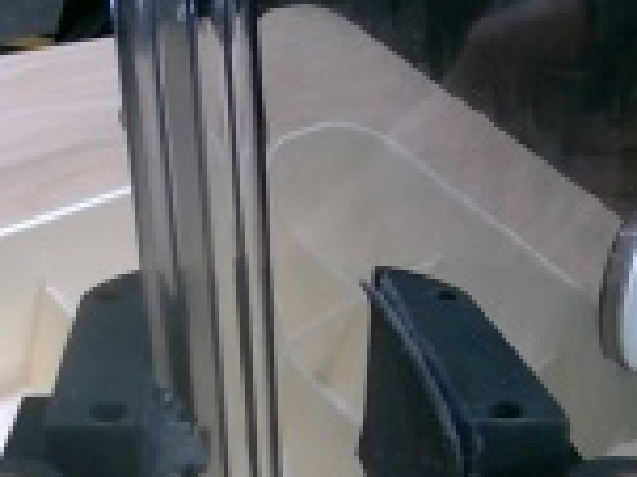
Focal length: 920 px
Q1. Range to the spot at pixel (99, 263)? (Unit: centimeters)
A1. 32.3 cm

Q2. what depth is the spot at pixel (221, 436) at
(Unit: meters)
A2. 0.086 m

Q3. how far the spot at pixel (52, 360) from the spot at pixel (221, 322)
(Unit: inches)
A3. 9.7 in

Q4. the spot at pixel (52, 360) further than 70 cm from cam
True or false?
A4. False

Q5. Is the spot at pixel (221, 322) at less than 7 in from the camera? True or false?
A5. True

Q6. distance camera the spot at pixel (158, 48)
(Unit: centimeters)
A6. 8.0 cm

